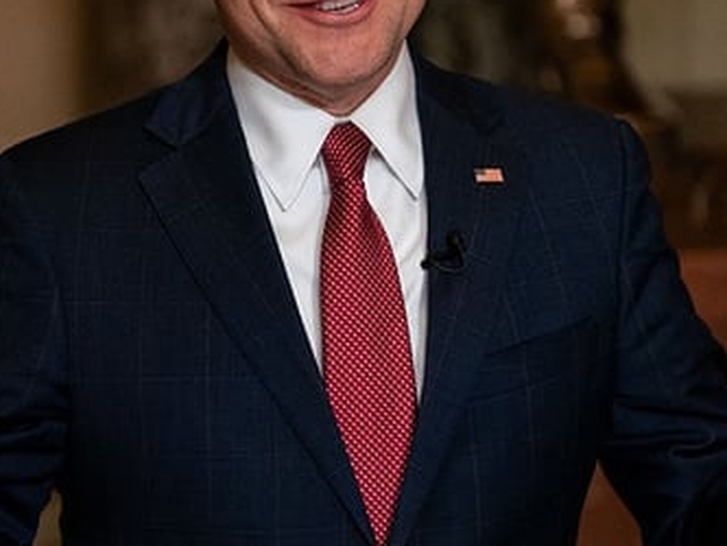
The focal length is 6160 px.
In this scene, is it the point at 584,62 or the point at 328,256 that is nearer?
the point at 328,256

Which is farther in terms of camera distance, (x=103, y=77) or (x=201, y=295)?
(x=103, y=77)

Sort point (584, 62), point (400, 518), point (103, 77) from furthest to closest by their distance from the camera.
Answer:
point (103, 77) > point (584, 62) > point (400, 518)

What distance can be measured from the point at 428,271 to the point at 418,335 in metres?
0.07

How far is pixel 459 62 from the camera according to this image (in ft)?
38.2

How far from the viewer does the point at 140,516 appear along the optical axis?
547cm

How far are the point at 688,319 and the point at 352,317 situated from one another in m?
0.44

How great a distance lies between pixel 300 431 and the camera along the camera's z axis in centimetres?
537

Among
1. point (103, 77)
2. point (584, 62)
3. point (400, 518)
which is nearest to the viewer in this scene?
point (400, 518)

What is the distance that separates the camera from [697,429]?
221 inches

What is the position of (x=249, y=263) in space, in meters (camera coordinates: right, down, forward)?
(-0.10, -0.01, 5.48)

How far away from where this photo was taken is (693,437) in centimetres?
561

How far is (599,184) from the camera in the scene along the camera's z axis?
575 cm

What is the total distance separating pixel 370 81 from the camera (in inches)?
218

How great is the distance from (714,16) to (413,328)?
25.8 feet

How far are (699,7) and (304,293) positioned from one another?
7.85 meters

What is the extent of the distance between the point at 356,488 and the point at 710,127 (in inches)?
238

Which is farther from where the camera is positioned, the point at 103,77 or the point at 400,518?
the point at 103,77

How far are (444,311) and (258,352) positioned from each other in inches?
6.8

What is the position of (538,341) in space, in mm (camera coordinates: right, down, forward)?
(157, 62, 5542)

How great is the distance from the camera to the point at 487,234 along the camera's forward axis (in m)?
5.56

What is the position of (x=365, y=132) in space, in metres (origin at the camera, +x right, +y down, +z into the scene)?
(0.00, -0.13, 5.59)

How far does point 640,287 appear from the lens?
5718 mm
